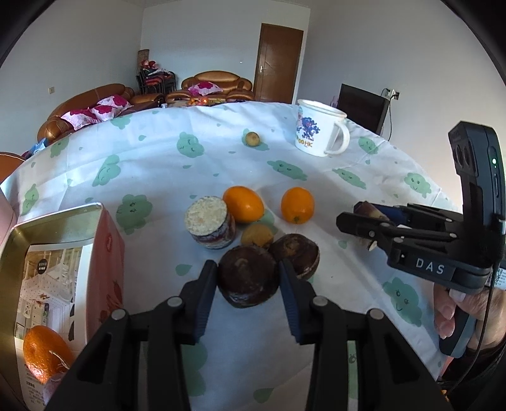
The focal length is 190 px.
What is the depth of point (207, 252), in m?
0.162
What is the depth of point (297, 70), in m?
3.177
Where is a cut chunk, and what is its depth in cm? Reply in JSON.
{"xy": [210, 226], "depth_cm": 14.1}
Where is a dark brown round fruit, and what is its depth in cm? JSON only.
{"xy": [248, 278], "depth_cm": 10.8}
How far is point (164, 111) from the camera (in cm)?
29.5
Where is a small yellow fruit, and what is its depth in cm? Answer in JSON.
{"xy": [257, 236], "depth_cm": 15.8}
